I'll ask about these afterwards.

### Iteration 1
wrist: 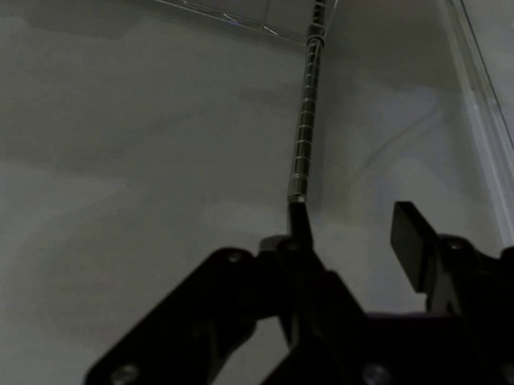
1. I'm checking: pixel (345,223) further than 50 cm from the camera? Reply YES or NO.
NO
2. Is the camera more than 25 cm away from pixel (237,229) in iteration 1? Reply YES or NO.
YES
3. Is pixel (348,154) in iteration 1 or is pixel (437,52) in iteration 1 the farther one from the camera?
pixel (437,52) in iteration 1

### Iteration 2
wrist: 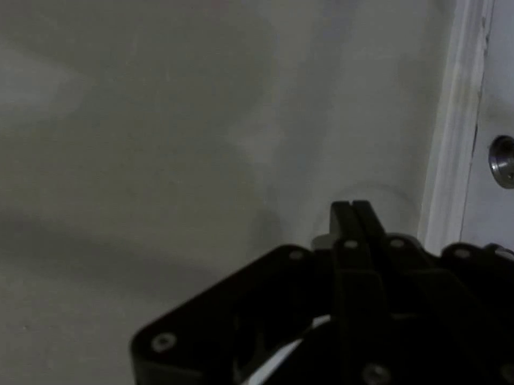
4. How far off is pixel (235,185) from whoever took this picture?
33.1 cm
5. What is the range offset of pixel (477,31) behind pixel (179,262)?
17.2 cm
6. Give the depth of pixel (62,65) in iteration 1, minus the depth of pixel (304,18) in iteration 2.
8.1 cm
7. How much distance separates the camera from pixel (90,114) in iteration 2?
29.3 cm
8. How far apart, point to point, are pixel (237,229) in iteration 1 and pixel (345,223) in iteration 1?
12.0 cm
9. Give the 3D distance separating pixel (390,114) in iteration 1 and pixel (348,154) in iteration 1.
11.3 cm
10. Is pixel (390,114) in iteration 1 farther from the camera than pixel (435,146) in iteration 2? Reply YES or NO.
YES
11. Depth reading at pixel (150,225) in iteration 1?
37.4 cm
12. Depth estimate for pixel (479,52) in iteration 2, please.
47.7 cm
